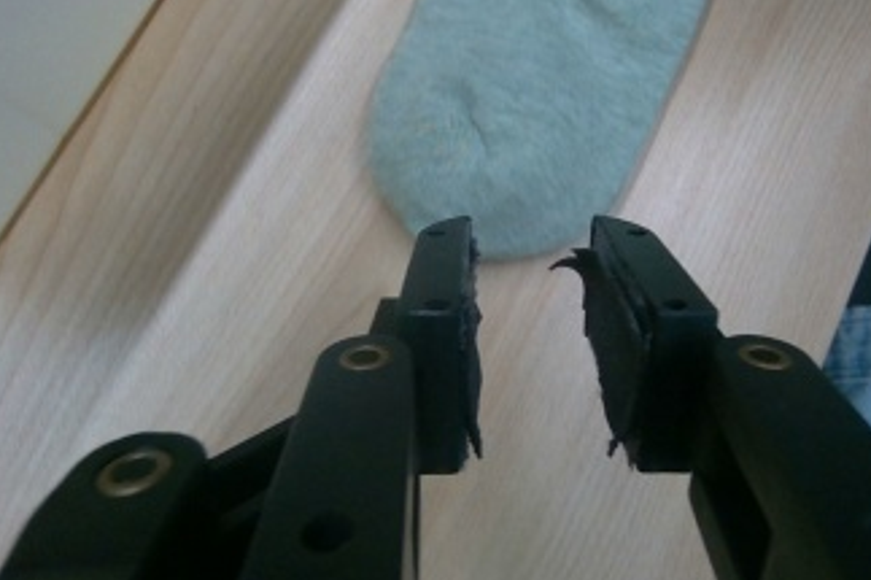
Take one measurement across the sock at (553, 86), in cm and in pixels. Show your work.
Physical span ≈ 7.6 cm
Opposite edges: (410, 24), (650, 129)
Span in the image = √((650 − 410)² + (129 − 24)²) = 262 px
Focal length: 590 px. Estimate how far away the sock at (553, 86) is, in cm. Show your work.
Depth = focal length × physical span / span in the image = 590 × 7.6 / 262 = 17.1 cm
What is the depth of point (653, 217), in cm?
17.4
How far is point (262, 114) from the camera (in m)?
0.162
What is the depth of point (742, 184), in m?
0.179
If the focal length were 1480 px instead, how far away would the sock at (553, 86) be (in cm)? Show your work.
Depth = focal length × physical span / span in the image = 1480 × 7.6 / 262 = 42.9 cm
